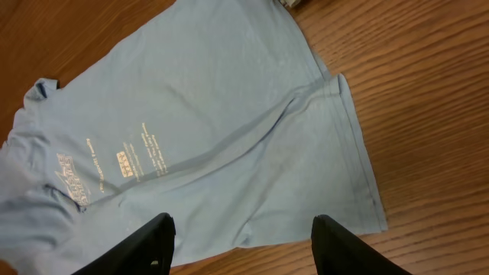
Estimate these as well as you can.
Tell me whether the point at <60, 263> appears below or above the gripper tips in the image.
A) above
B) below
B
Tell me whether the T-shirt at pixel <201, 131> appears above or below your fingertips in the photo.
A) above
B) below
A
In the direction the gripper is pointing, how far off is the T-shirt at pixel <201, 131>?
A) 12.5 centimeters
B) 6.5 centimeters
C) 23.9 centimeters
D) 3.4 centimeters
C
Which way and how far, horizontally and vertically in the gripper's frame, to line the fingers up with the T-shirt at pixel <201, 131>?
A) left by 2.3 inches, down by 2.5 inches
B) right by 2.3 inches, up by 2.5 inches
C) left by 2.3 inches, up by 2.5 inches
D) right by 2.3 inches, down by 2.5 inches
A
